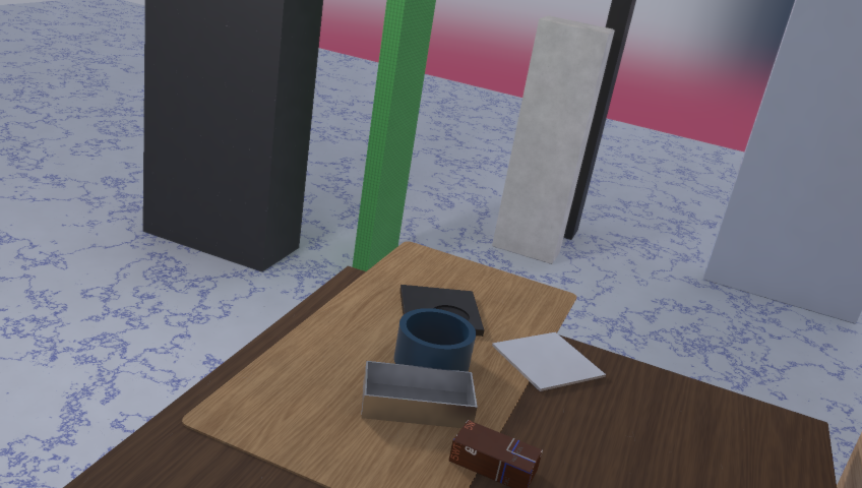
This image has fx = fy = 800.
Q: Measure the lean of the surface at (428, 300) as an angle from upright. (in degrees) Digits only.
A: 90
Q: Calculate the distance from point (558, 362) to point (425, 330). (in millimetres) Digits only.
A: 174
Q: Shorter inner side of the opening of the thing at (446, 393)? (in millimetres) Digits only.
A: 62
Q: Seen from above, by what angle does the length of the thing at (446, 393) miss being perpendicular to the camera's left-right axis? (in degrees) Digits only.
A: 84
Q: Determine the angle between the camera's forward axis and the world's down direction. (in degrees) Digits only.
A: 66
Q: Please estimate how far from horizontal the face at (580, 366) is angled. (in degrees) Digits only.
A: 0
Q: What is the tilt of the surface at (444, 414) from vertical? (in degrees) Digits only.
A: 0
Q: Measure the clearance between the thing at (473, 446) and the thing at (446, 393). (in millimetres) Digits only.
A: 19
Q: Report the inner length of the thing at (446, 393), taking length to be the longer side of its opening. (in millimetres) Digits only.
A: 117
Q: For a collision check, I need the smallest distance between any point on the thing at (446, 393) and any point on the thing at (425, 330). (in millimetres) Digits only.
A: 12
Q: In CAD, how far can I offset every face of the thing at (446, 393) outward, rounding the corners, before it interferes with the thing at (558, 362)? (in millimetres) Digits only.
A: 89
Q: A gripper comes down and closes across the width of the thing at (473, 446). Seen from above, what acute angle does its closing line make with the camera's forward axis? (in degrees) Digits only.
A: 24
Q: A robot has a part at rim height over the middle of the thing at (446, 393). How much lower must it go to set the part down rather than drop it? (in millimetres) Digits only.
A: 27
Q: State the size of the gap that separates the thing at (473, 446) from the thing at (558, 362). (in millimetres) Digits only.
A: 140
